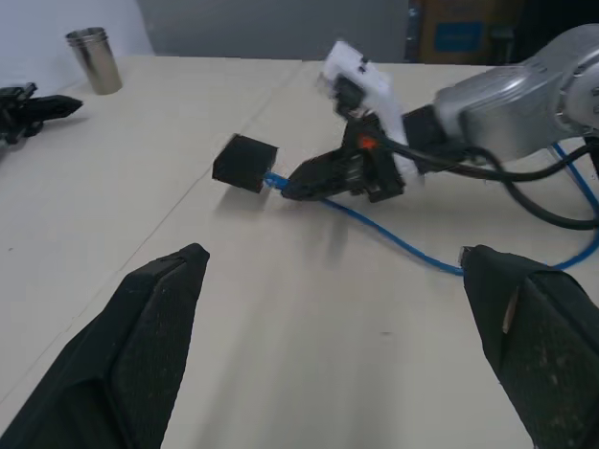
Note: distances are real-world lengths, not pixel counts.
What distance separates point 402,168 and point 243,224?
0.145m

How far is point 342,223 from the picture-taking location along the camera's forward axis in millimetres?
322

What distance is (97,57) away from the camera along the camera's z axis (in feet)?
1.835

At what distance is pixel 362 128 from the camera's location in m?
0.255

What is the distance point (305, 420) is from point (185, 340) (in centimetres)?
15.0

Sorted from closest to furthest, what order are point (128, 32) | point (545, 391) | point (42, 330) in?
point (545, 391) → point (42, 330) → point (128, 32)

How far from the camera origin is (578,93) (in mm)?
219

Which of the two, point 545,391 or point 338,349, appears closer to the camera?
point 545,391

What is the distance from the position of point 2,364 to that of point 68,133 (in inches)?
13.82

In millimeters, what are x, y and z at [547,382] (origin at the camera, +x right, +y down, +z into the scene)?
(45, 28, 66)

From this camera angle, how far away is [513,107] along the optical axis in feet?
0.760

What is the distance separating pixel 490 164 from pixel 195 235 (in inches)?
9.46

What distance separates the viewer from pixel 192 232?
335 millimetres

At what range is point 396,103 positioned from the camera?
0.829 ft

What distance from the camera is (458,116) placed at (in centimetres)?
24.6

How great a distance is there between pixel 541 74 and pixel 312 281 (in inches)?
7.85

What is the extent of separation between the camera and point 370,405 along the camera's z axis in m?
0.212

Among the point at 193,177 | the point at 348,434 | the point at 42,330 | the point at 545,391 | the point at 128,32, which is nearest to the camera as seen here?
the point at 545,391

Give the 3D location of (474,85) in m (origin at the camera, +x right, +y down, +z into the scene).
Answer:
(0.115, -0.091, 0.245)

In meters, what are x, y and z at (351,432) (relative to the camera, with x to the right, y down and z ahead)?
(0.028, 0.113, 0.202)

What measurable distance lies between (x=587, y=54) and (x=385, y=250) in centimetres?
17.4

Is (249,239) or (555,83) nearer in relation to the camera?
(555,83)

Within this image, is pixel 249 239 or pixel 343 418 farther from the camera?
pixel 249 239
